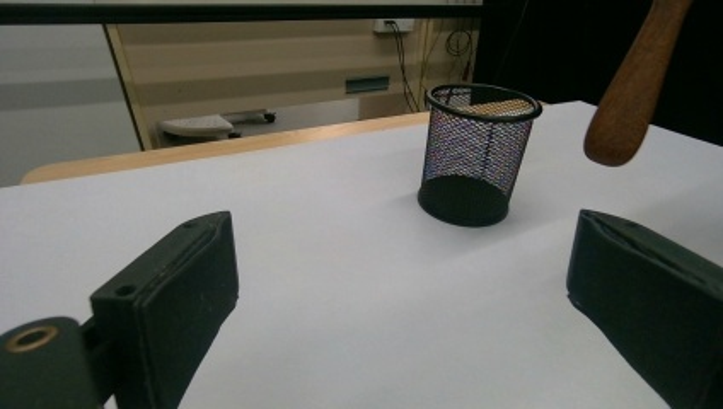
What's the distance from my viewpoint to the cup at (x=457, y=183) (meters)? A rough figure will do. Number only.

0.30

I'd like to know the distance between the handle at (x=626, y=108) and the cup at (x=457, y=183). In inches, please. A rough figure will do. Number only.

5

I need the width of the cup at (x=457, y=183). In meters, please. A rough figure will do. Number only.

0.07

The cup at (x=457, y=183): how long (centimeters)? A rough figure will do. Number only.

13

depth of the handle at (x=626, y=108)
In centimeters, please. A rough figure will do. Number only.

21

